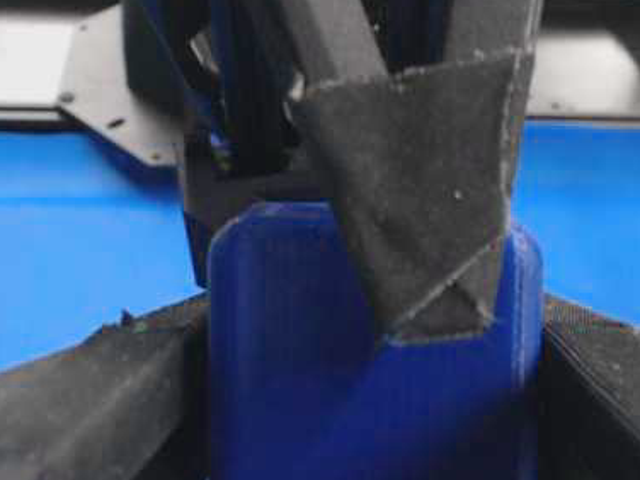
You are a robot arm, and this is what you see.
Looking through the camera, the surface at (x=57, y=208) is about 23.3 inches away.
The surface at (x=596, y=123) and the surface at (x=57, y=208) are 12.5 inches apart.
Looking through the camera, the surface at (x=630, y=426) is about 4.1 inches away.
The extra depth of the surface at (x=596, y=123) over the surface at (x=453, y=422) is 20.9 inches.
The surface at (x=450, y=370) has a depth from the camera of 4.6 inches.
From the viewpoint of this photo, the surface at (x=75, y=29) is 26.9 inches away.
The surface at (x=453, y=422) and the surface at (x=450, y=370) sit about 0.2 inches from each other.
